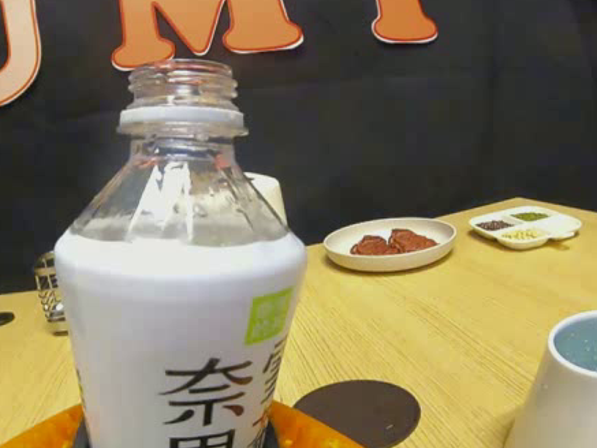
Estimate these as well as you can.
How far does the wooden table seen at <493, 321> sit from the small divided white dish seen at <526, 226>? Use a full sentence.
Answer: Between the small divided white dish seen at <526, 226> and the wooden table seen at <493, 321>, the distance is 32.0 cm.
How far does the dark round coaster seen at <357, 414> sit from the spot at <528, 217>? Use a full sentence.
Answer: Between the spot at <528, 217> and the dark round coaster seen at <357, 414>, the distance is 56.9 cm.
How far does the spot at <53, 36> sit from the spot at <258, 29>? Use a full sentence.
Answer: Between the spot at <258, 29> and the spot at <53, 36>, the distance is 37.0 cm.
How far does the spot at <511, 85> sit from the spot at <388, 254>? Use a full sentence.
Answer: Between the spot at <388, 254> and the spot at <511, 85>, the distance is 63.0 cm.
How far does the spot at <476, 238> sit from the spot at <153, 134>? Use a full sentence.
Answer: Between the spot at <153, 134> and the spot at <476, 238>, the distance is 64.7 cm.
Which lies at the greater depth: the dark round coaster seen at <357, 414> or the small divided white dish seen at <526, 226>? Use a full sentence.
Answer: Between the dark round coaster seen at <357, 414> and the small divided white dish seen at <526, 226>, the greater distance from the camera belongs to the small divided white dish.
